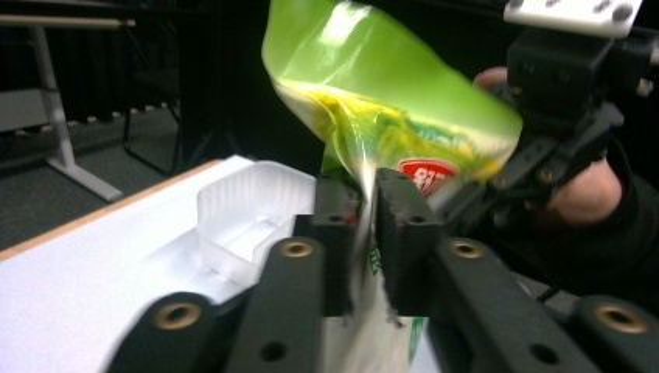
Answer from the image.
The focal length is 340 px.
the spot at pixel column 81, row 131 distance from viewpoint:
6 feet.
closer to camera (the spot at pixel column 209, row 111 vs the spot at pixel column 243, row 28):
The spot at pixel column 243, row 28.
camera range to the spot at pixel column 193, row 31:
4 feet.
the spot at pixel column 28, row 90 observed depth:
5 feet.
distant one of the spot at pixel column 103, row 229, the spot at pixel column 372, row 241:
The spot at pixel column 103, row 229.
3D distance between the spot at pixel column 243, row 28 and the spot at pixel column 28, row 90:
3 feet.
